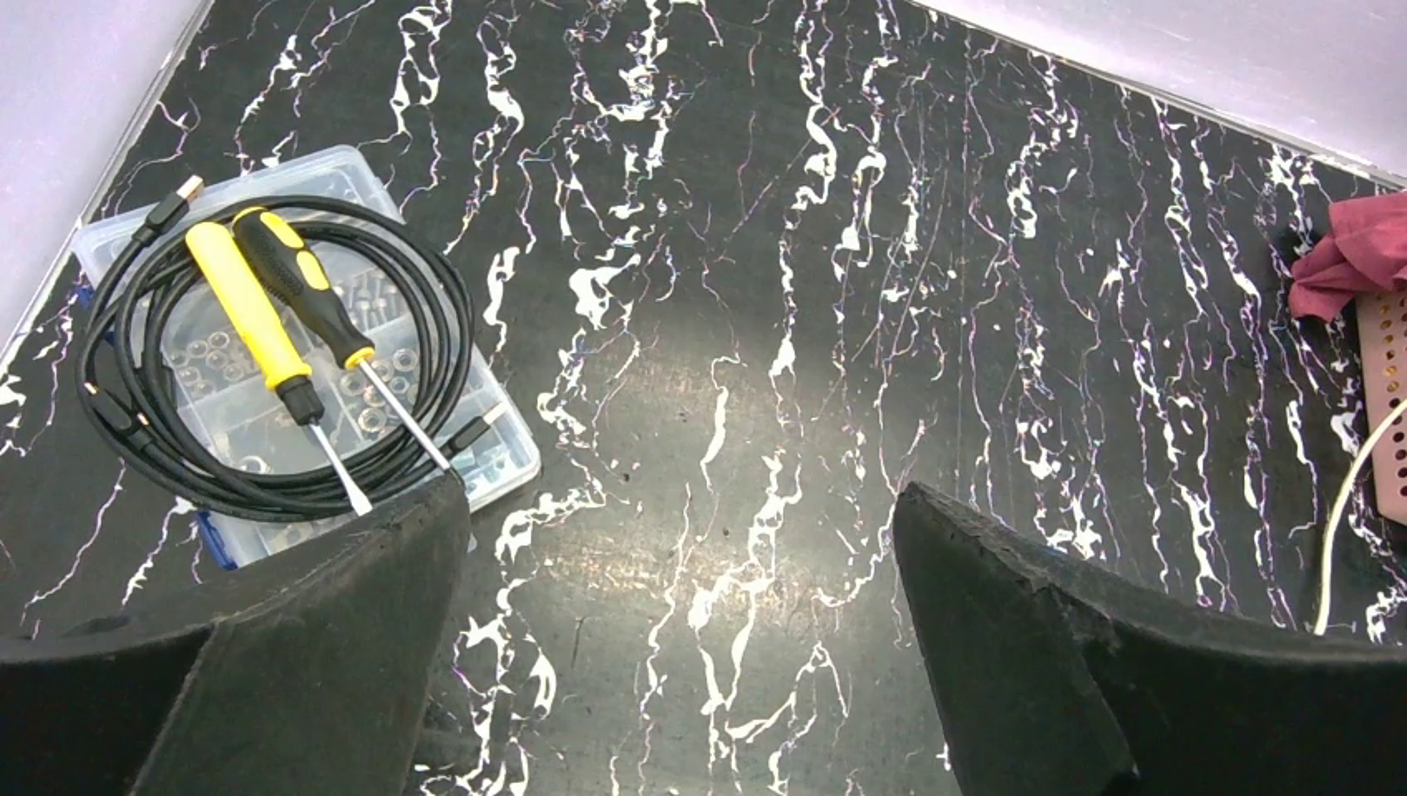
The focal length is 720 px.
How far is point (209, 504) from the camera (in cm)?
28.8
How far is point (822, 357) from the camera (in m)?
0.457
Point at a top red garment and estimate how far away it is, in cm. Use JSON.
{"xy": [1356, 264], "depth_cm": 56.3}
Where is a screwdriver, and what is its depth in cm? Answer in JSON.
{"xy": [286, 264], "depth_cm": 31.0}
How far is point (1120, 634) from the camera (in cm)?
7.2
